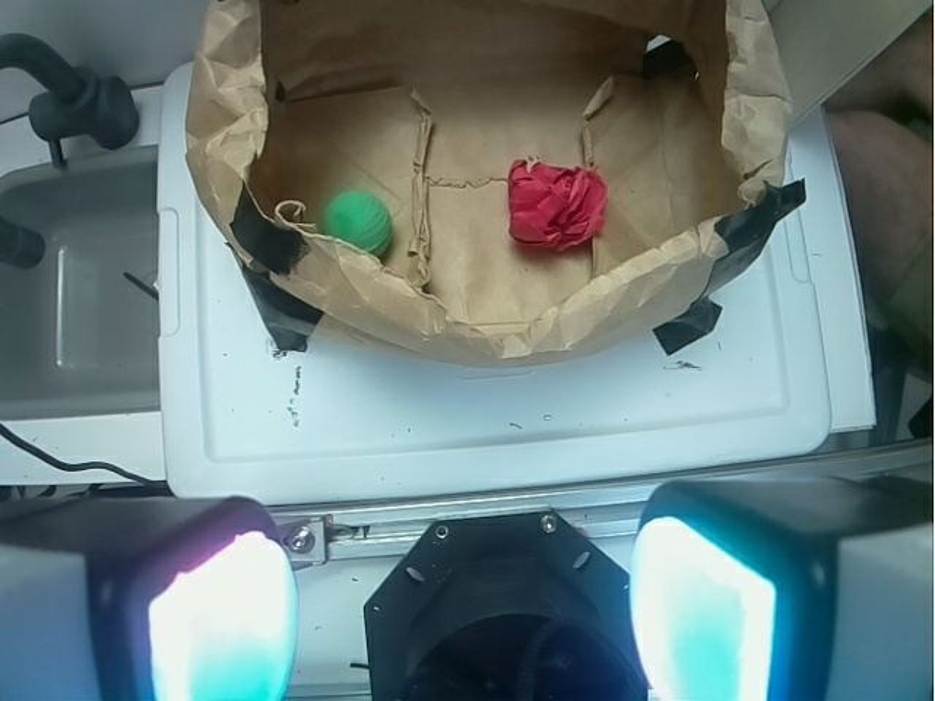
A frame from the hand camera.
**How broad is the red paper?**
58 millimeters

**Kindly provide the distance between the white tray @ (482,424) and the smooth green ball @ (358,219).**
141 millimeters

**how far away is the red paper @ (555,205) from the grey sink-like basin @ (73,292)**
321 millimeters

